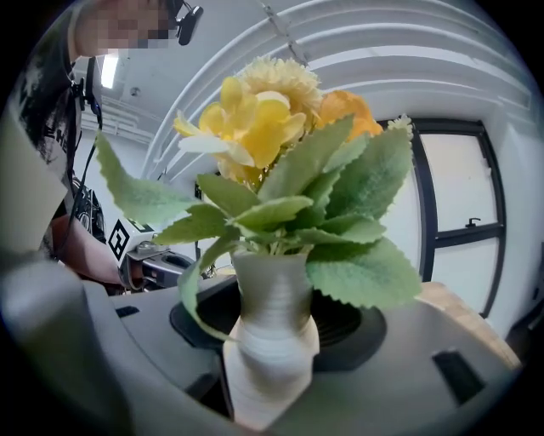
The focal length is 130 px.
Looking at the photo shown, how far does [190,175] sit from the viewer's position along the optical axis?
167.7 centimetres

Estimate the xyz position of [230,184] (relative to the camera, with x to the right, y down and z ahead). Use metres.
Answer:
(-0.028, -0.021, 0.082)

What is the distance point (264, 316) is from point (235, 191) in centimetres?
8.9

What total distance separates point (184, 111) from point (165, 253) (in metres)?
1.32

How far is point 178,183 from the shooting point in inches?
68.10

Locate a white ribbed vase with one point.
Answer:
(270, 341)

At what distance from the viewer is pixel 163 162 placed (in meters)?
1.38

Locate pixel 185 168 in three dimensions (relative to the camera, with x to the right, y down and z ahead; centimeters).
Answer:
(-125.1, -67.9, 156.5)

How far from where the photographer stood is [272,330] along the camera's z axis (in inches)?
2.94

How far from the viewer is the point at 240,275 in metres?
0.08

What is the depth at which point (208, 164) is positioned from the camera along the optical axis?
1.41 meters

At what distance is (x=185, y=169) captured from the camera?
158.6 cm

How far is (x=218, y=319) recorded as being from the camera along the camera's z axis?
0.06m
